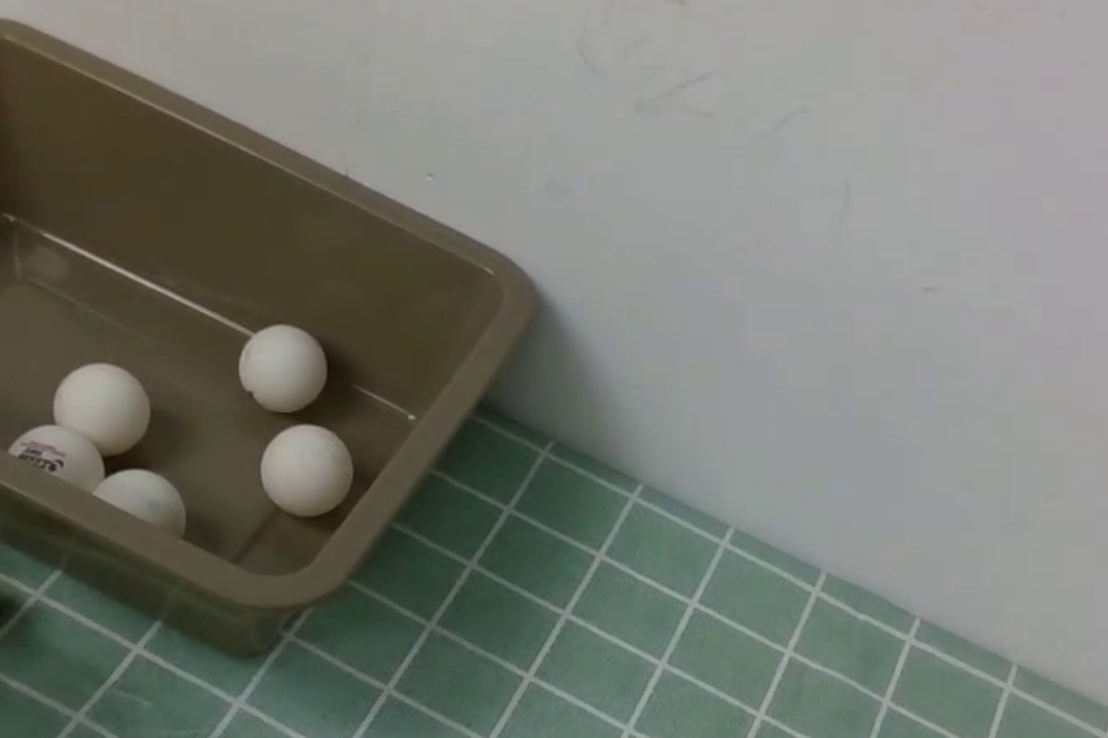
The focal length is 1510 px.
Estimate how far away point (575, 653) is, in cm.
66.2
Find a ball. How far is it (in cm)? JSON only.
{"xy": [308, 471], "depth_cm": 63.6}
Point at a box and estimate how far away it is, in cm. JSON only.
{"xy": [10, 221], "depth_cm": 74.2}
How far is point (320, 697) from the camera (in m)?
0.620
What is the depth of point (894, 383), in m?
0.630
